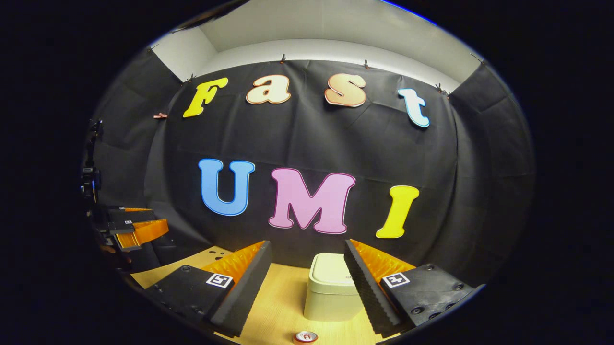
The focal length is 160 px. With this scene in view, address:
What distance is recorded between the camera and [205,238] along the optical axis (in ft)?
2.446

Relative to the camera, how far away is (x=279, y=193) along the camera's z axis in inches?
24.86

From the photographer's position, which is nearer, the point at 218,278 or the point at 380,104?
the point at 218,278

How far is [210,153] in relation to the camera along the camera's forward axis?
635 millimetres

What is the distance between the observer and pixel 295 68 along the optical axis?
2.046 ft

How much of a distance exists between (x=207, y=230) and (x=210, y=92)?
2.947 feet

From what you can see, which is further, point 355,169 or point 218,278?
point 355,169

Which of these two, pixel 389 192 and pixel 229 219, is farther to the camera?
pixel 229 219

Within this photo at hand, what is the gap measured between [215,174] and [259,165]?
237 millimetres

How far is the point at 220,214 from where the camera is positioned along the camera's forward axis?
66.8cm

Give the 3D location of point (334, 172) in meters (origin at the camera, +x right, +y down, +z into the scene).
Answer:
(0.108, -0.024, 0.611)

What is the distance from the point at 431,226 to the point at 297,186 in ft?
2.462

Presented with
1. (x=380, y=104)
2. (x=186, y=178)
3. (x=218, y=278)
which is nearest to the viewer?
(x=218, y=278)

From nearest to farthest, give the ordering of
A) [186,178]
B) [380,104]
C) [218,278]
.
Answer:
[218,278] < [380,104] < [186,178]

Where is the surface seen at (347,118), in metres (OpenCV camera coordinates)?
(0.174, -0.290, 0.601)

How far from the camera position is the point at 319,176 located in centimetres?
61.5

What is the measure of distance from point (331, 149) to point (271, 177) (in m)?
0.281

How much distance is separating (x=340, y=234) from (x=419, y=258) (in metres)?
0.577

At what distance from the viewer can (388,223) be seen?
0.595 metres

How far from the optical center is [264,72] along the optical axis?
0.627m

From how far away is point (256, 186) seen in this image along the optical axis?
639 millimetres

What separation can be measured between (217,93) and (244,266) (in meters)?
0.911

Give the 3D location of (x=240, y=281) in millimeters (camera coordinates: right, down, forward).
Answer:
(-42, 74, 68)
